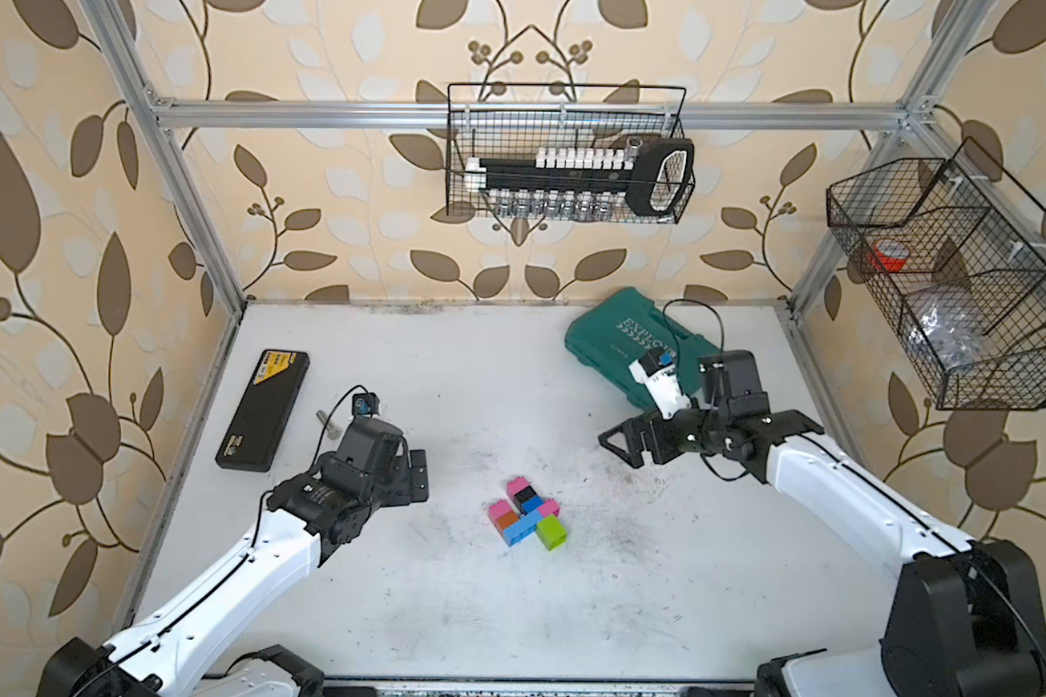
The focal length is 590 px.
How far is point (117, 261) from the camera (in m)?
0.890
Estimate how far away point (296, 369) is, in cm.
109.7
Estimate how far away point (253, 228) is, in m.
1.121
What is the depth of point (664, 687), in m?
0.781
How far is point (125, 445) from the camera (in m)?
0.908
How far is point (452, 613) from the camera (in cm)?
84.7
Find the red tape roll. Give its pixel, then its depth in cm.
(890, 253), 81.6 cm
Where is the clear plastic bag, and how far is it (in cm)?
(943, 319), 73.1 cm
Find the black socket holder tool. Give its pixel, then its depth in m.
(653, 177), 0.849 m
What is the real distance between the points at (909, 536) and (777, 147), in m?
0.734
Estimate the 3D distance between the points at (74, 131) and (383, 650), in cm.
81.8
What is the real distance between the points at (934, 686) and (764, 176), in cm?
84.9
